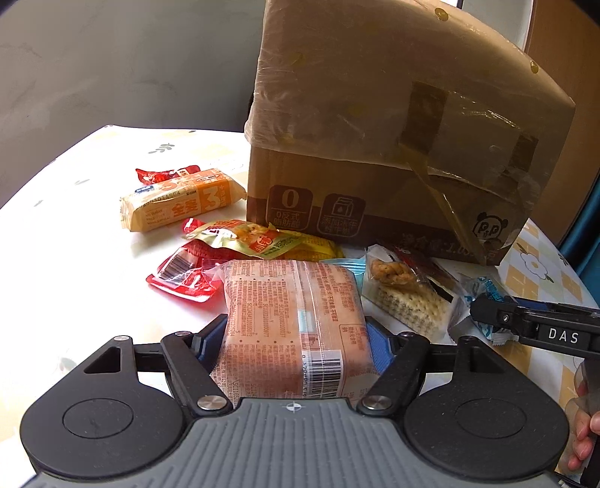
Input: How far away does the orange wholewheat bar sit from the point where this was shot (meters)? Number only.
Output: 0.233
Input: For this image, determine the depth of pixel (255, 74). Give it in meters. Number only.
Output: 1.281
Input: If I'm looking through this camera, how far away is the cracker packet at (409, 297) (meters)? Number only.
Output: 0.193
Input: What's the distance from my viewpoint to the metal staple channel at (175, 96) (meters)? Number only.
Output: No metal staple channel in view.
Input: Is the yellow-and-red snack bag less than 0.14 m from the camera? (Y/N)
Output: N.
Input: Give the pixel coordinates of a pink bread packet.
Output: (296, 330)
Input: Give the 3D distance separating pixel (356, 167) and pixel (196, 250). Give it in meters. Number only.
Output: 0.139
